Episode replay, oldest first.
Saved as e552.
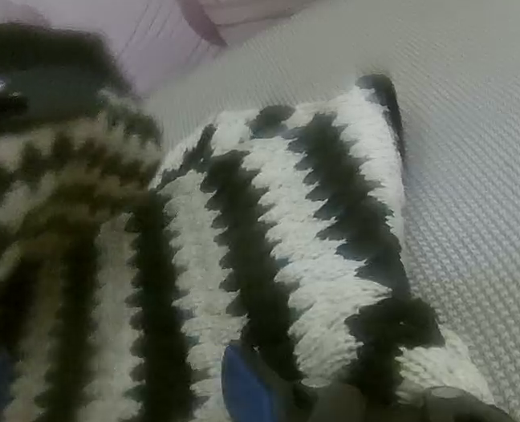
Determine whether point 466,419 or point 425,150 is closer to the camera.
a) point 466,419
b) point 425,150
a)
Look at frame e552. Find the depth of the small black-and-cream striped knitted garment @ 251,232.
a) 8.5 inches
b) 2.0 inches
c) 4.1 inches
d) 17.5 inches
a)
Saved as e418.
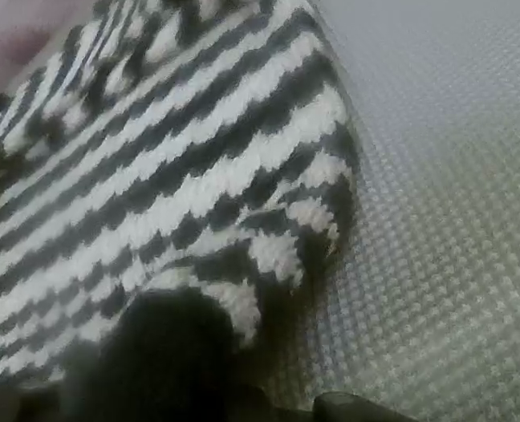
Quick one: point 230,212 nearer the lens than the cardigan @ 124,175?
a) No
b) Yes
b)
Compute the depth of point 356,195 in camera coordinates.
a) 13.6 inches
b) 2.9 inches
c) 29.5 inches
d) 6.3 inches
d)
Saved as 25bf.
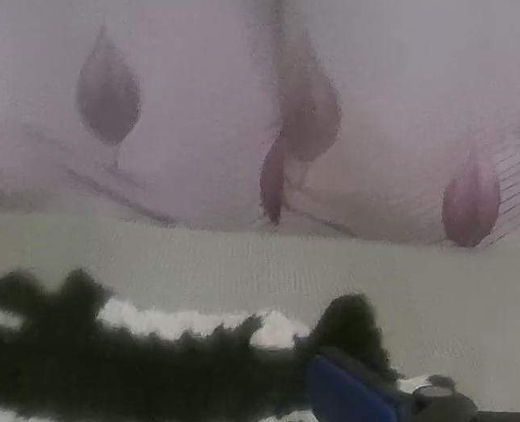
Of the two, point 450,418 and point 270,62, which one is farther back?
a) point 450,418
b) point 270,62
b)
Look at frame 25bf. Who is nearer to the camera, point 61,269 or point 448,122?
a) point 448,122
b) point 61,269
b)
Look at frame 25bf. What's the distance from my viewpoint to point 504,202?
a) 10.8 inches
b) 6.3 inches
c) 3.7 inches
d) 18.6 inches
d)
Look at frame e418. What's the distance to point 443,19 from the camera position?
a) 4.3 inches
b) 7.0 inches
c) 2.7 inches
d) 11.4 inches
b)
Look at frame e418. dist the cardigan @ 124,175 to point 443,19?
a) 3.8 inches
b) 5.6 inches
b)
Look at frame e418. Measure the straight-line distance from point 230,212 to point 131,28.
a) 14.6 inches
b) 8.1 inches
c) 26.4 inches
b)
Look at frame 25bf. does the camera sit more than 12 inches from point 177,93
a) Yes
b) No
a)
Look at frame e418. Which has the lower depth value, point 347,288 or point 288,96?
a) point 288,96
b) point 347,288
b)
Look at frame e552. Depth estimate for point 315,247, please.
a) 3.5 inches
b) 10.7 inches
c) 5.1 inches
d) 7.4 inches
d)
